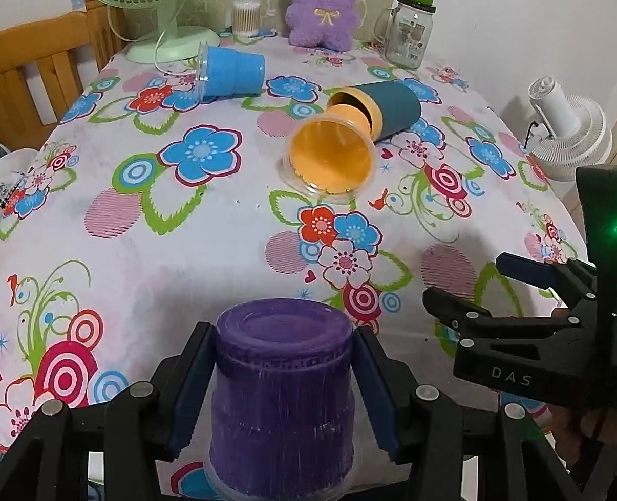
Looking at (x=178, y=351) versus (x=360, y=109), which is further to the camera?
(x=360, y=109)

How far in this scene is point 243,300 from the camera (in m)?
0.21

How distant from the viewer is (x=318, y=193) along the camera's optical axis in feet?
0.91

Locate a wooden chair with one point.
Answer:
(17,81)

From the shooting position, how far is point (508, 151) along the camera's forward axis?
398 millimetres

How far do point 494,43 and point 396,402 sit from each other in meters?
0.89

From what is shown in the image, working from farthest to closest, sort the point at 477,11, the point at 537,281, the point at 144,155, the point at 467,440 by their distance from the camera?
the point at 477,11, the point at 144,155, the point at 537,281, the point at 467,440

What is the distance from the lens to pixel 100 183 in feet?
0.81

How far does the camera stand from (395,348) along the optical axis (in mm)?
204

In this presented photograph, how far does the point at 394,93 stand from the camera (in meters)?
0.31

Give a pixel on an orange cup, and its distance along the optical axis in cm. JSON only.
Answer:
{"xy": [329, 157], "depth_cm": 27.6}

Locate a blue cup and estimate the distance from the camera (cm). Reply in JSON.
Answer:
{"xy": [232, 70], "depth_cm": 31.1}

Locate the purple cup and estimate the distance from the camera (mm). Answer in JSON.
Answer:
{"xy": [283, 403], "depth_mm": 98}

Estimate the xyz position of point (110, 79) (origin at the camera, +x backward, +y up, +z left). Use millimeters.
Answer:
(-368, 271, 304)

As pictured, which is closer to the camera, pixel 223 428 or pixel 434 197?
pixel 223 428

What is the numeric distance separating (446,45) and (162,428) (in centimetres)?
84.7

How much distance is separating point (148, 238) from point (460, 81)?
0.65m

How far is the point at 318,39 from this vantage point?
18.94 inches

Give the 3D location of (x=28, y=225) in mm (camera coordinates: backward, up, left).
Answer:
(-207, 23, 260)

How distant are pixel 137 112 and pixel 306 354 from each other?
365 millimetres

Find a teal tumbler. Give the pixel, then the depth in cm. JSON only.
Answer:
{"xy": [385, 111], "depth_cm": 29.3}

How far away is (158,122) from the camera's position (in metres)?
0.31
